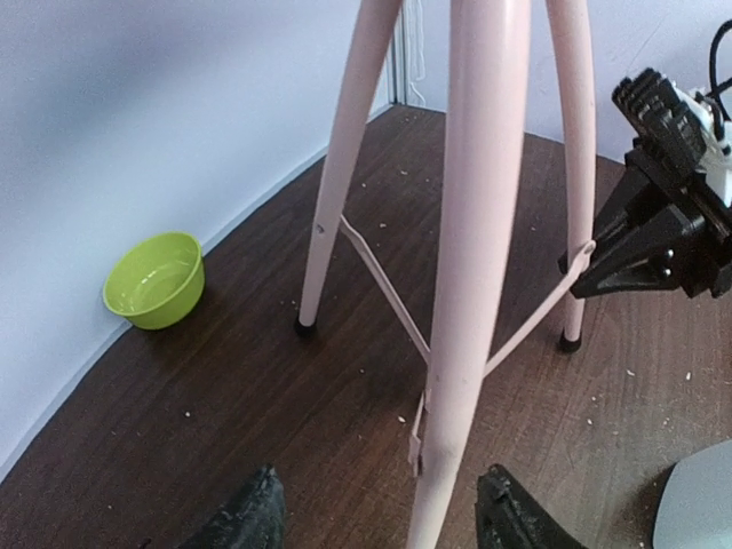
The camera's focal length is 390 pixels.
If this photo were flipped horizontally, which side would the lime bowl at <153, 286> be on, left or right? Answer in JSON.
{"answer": "right"}
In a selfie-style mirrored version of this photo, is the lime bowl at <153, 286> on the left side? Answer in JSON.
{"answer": "no"}
